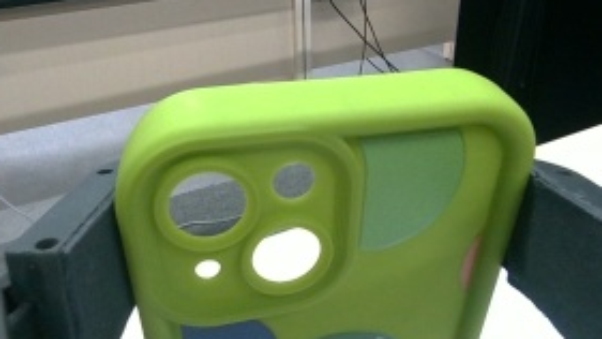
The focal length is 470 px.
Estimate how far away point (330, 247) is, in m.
0.086
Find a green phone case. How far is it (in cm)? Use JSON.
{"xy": [324, 247], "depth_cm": 8.6}
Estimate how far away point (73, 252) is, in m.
0.066
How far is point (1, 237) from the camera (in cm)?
147.1
